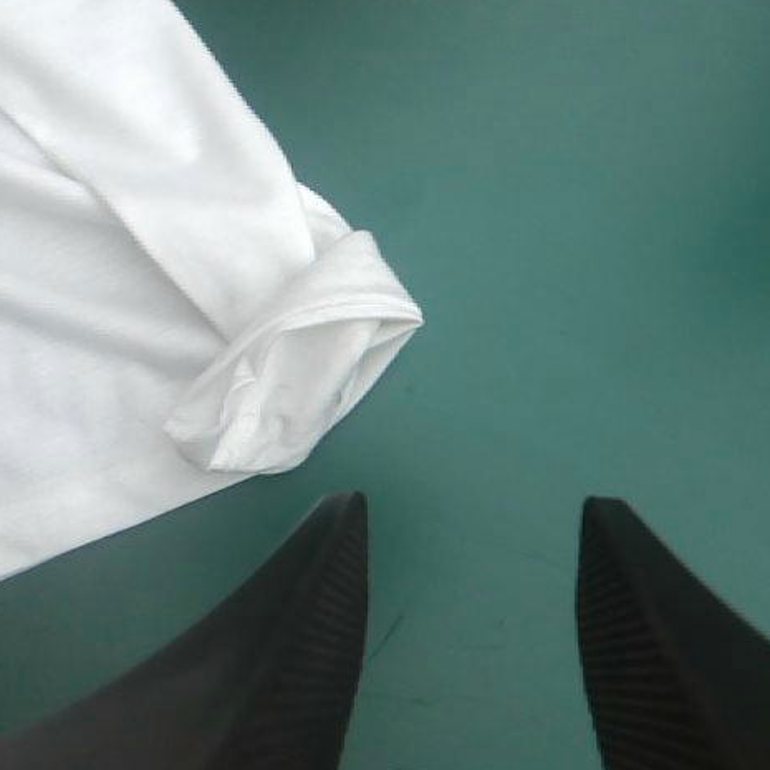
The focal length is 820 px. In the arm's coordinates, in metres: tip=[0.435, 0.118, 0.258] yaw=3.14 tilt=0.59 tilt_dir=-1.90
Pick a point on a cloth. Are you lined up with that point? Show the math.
Cloth: at (163, 315)
Where the gripper would land: (363, 519)
Error right in the image ≈ -0.070 m
Error up in the image ≈ 0.065 m
Image right, in the arm's axes = (cos(yaw), sin(yaw)) = (cos(3.14), sin(3.14)) = (-1.000, 0.002)
Image up, in the arm's axes = (-sin(yaw), cos(yaw)) = (-0.002, -1.000)
Move = error right × image right + error up × image up = -0.070 × (-1.000, 0.002) + 0.065 × (-0.002, -1.000) = (0.070, -0.065) m
Goal = tip + move = (0.435, 0.118) + (0.070, -0.065) = (0.505, 0.053) m
Distance to move = √(0.070² + (-0.065)²) = 0.096 m
Lined up (within 0.02 m)? 0.096 ≥ 0.02, so no
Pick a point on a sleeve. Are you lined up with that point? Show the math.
Sleeve: at (96, 67)
Where the gripper would land: (363, 519)
Error right in the image ≈ -0.096 m
Error up in the image ≈ 0.147 m
Image right, in the arm's axes = (cos(yaw), sin(yaw)) = (cos(3.14), sin(3.14)) = (-1.000, 0.002)
Image up, in the arm's axes = (-sin(yaw), cos(yaw)) = (-0.002, -1.000)
Move = error right × image right + error up × image up = -0.096 × (-1.000, 0.002) + 0.147 × (-0.002, -1.000) = (0.096, -0.147) m
Goal = tip + move = (0.435, 0.118) + (0.096, -0.147) = (0.531, -0.029) m
Distance to move = √(0.096² + (-0.147)²) = 0.176 m
Lined up (within 0.02 m)? 0.176 ≥ 0.02, so no
